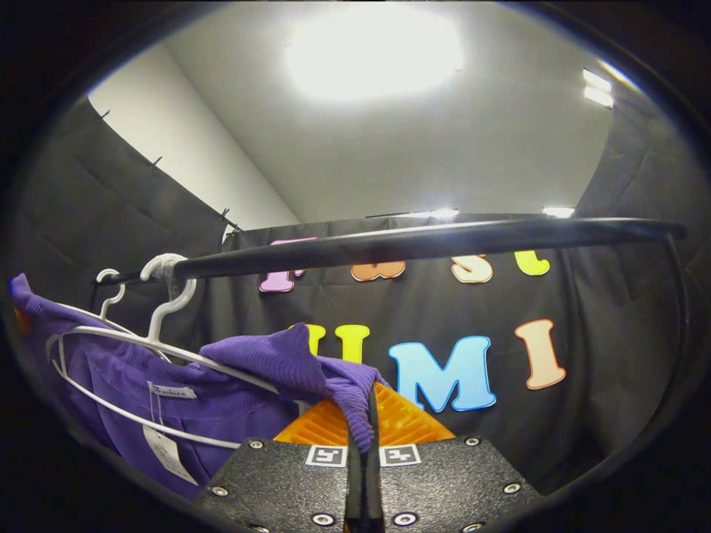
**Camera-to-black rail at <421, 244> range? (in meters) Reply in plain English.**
The black rail at <421, 244> has a depth from the camera of 0.10 metres.

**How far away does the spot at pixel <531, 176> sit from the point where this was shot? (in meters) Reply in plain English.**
The spot at pixel <531, 176> is at a depth of 1.93 metres.

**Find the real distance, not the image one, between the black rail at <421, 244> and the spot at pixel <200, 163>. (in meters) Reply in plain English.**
The distance of the black rail at <421, 244> from the spot at pixel <200, 163> is about 1.93 metres.

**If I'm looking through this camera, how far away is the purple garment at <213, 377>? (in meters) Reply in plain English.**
The image puts the purple garment at <213, 377> at a depth of 0.15 metres.

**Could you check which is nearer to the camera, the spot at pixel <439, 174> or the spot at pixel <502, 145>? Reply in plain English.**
Checking the spot at pixel <439, 174> against the spot at pixel <502, 145>, the one with less depth is the spot at pixel <502, 145>.

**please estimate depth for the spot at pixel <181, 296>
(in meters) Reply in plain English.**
Relative to the camera, the spot at pixel <181, 296> sits at a depth of 0.17 metres.

